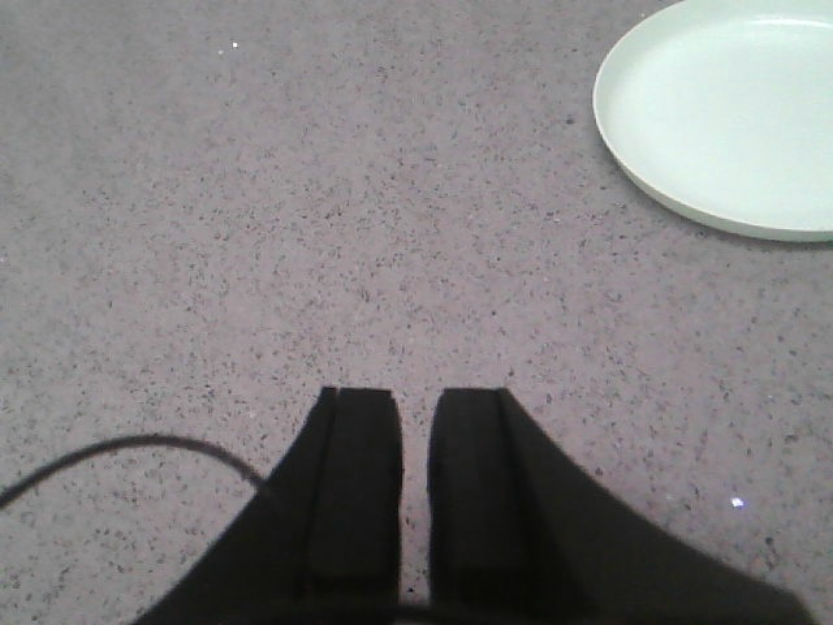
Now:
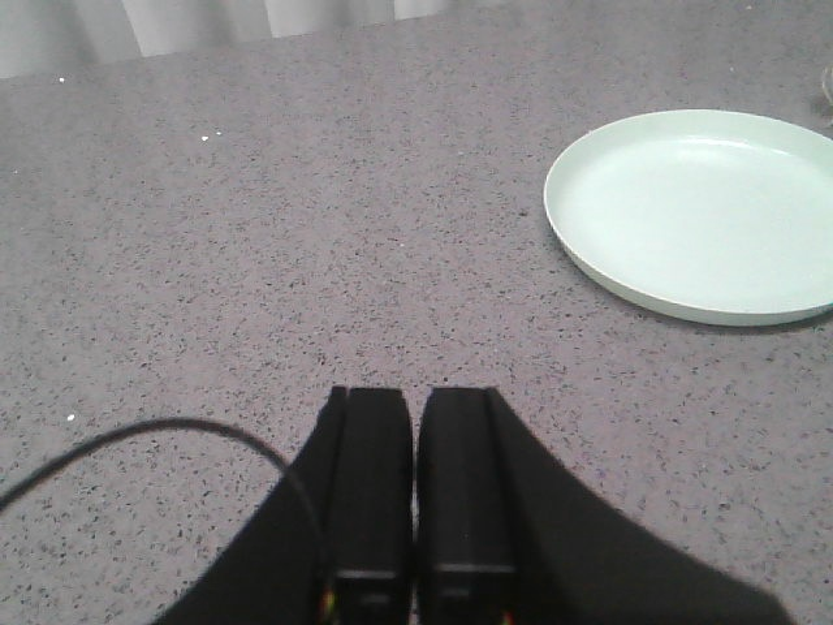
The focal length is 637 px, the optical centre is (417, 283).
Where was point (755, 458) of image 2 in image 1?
[826, 386]
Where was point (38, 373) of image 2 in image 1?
[88, 320]
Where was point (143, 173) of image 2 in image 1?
[163, 97]
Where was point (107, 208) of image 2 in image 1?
[131, 139]
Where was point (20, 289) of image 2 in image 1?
[57, 233]
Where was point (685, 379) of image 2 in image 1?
[750, 302]
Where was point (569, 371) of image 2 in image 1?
[624, 299]
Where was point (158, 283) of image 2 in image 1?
[192, 220]
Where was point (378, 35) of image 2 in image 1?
out of view
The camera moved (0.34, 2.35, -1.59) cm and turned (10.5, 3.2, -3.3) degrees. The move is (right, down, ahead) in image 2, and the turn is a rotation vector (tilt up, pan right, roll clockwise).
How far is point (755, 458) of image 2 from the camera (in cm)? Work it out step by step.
Match in image 1: (826, 386)
Lens distortion: small
With the camera's turn undone = (826, 386) rotated by (-10.5, -3.2, 3.3) degrees = (786, 528)
Disparity in y = 528 - 458 = 70 px
Pixels from centre = 528 - 283 = 245 px
Depth = (focal length * move down - pixels from centre * move ahead) / disparity = (637 * 2.35 - 245 * (-1.59)) / 70 = (1496.95 - (-389.55)) / 70 = 1886.5 / 70 = 26.9 cm
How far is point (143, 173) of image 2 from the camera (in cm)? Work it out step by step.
Match in image 1: (163, 97)
Lens distortion: small
With the camera's turn undone = (163, 97) rotated by (-10.5, -3.2, 3.3) degrees = (139, 201)
Disparity in y = 201 - 173 = 28 px
Pixels from centre = 201 - 283 = -82 px
Depth = (focal length * move down - pixels from centre * move ahead) / disparity = (637 * 2.35 - (-82) * (-1.59)) / 28 = (1496.95 - 130.38) / 28 = 1366.57 / 28 = 48.8 cm
